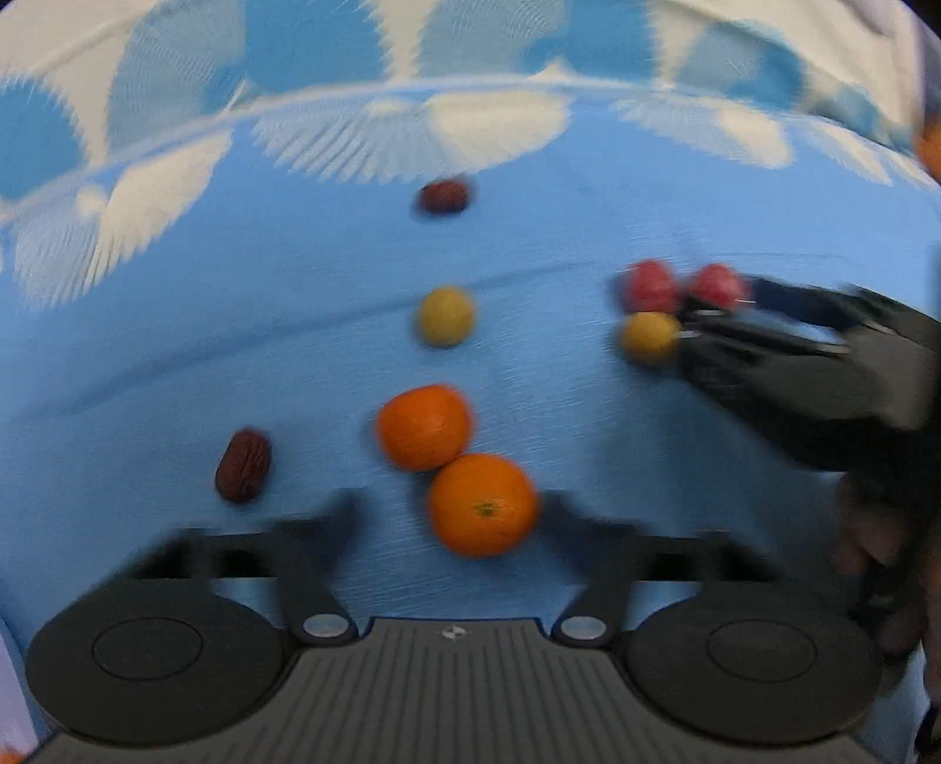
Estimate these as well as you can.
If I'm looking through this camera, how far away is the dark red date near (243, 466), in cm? About 15.7 cm
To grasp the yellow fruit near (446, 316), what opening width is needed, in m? About 0.027 m
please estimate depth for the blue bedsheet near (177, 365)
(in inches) About 7.7 in
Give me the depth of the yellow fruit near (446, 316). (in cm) About 18.8 cm
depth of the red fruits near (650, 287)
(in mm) About 197 mm
